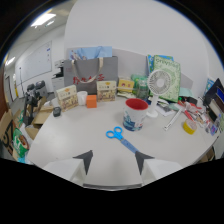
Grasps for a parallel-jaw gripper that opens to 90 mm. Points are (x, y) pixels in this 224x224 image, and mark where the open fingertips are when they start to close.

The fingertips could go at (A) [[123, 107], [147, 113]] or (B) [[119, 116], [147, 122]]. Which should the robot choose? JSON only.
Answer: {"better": "A", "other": "slips"}

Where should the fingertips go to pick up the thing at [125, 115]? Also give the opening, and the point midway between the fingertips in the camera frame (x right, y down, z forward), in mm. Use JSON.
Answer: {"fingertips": [[122, 108], [147, 113]], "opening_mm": 90, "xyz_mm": [82, -6, 299]}

